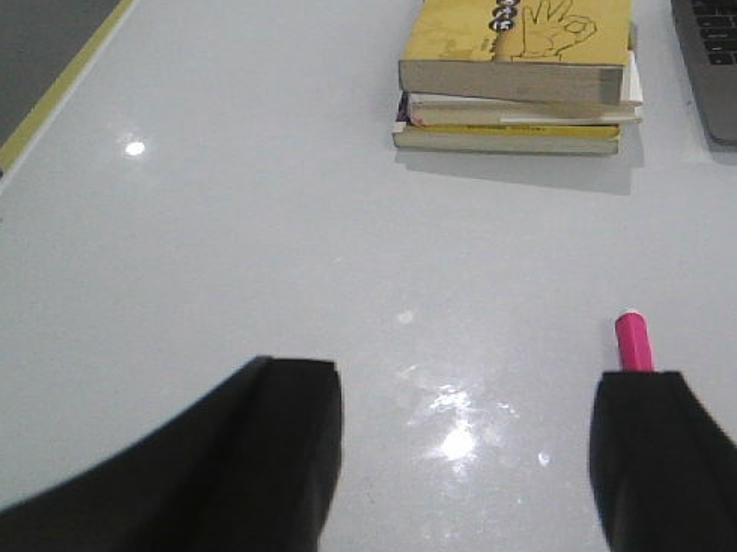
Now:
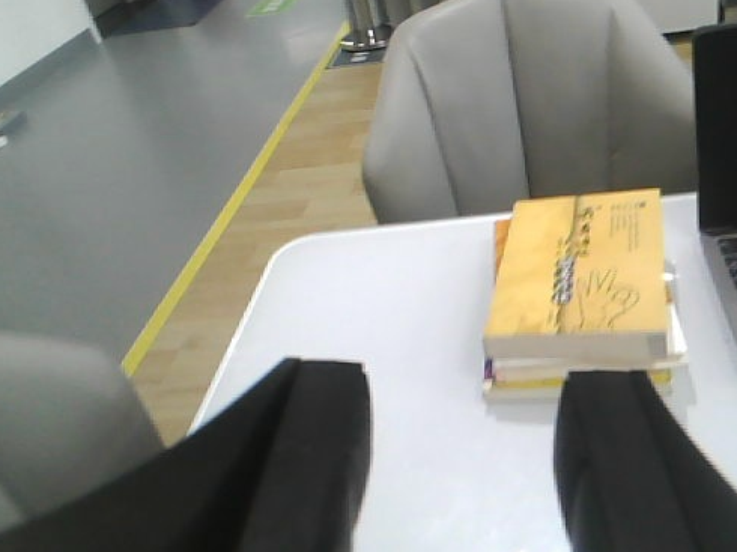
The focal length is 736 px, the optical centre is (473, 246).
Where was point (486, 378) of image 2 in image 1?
[399, 120]
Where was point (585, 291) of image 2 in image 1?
[532, 19]
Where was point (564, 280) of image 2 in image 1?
[508, 7]
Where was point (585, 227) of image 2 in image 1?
out of view
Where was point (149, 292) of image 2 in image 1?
[40, 68]
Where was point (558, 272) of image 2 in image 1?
out of view
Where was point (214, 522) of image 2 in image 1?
on the gripper
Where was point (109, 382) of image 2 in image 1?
out of view
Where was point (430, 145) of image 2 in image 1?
out of view
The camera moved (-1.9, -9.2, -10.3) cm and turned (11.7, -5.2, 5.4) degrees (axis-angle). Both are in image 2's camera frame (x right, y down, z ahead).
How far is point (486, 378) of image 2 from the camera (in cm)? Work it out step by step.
Match in image 1: (399, 120)
Lens distortion: small
Without the rotation = (399, 120) rotated by (-11.7, 5.2, -5.4) degrees = (462, 276)
Disparity in y = 276 - 378 = -102 px
Pixels from centre = 276 - 246 = 30 px
Depth = (focal length × move down - pixels from centre × move ahead) / disparity = (736 × (-9.2) - 30 × (-10.3)) / (-102) = (-6771.2 - (-309)) / (-102) = -6462.2 / (-102) = 63.4 cm
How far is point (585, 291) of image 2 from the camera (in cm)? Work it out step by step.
Match in image 1: (532, 19)
Lens distortion: small
Without the rotation = (532, 19) rotated by (-11.7, 5.2, -5.4) degrees = (582, 167)
Disparity in y = 167 - 291 = -124 px
Pixels from centre = 167 - 246 = -79 px
Depth = (focal length × move down - pixels from centre × move ahead) / disparity = (736 × (-9.2) - (-79) × (-10.3)) / (-124) = (-6771.2 - 813.7) / (-124) = -7584.9 / (-124) = 61.2 cm
